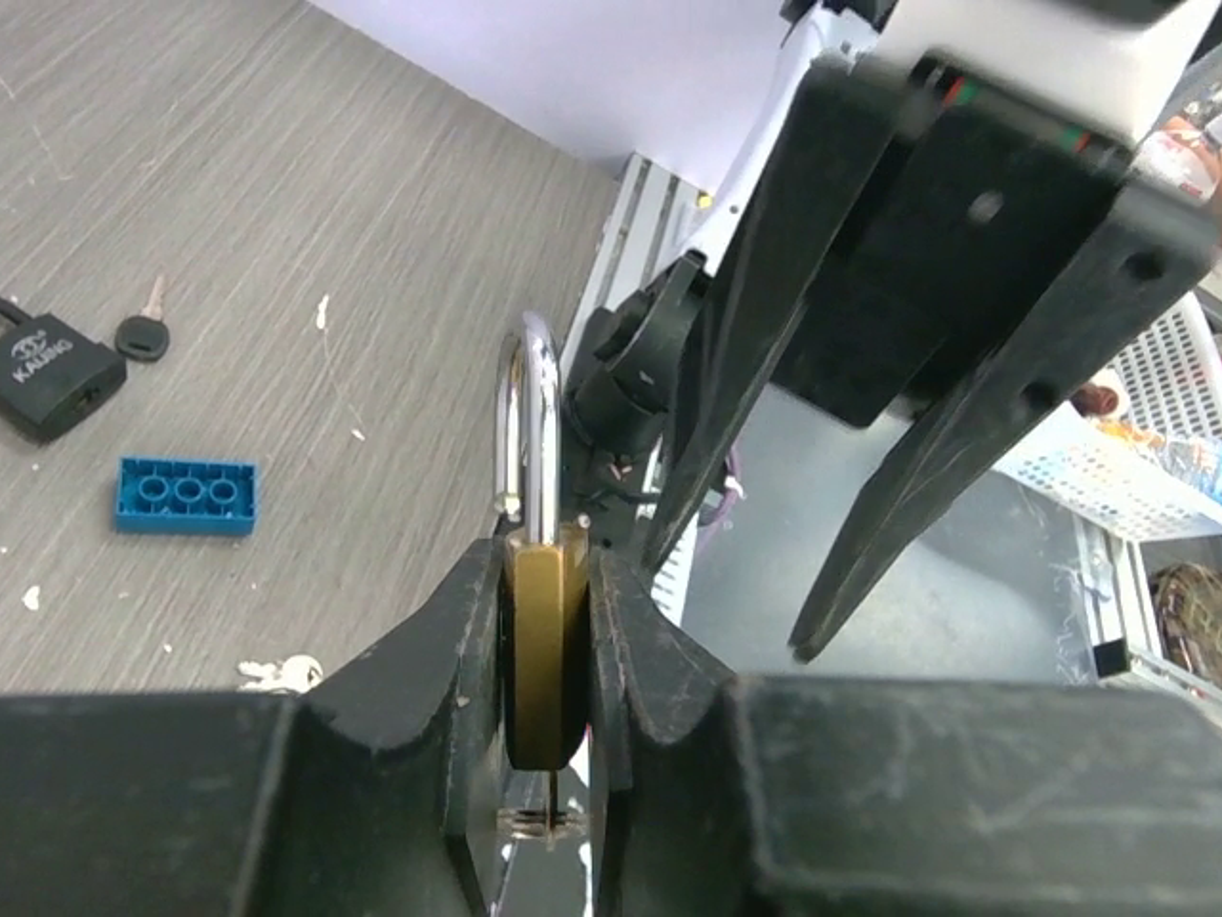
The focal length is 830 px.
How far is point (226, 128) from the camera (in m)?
0.562
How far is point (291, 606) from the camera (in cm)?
42.3
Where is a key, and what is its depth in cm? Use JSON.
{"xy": [142, 333], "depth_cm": 45.6}
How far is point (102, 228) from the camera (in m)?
0.484
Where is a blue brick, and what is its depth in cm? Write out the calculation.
Location: (182, 497)
Opposite edges: (184, 534), (187, 462)
Size in the image = √((187 − 184)² + (534 − 462)²) = 72 px
True size ≈ 3.7 cm
Depth = focal length × true size / size in the image = 830 × 3.7 / 72 = 42.7 cm
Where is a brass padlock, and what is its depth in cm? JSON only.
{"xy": [541, 667], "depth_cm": 11.2}
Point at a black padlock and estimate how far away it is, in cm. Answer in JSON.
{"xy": [41, 373], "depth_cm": 40.0}
